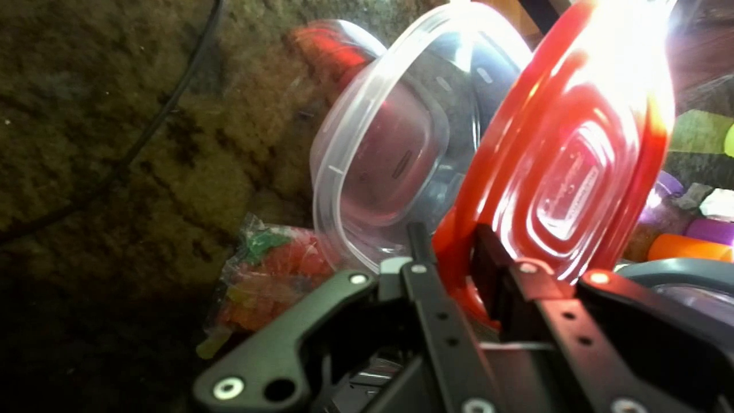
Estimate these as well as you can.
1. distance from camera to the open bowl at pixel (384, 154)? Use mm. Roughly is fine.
Approx. 308 millimetres
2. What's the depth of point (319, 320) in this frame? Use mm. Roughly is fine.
Approx. 102 millimetres
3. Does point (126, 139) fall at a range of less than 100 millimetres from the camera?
Nope
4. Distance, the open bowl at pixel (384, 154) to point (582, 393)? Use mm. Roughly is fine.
Approx. 246 millimetres
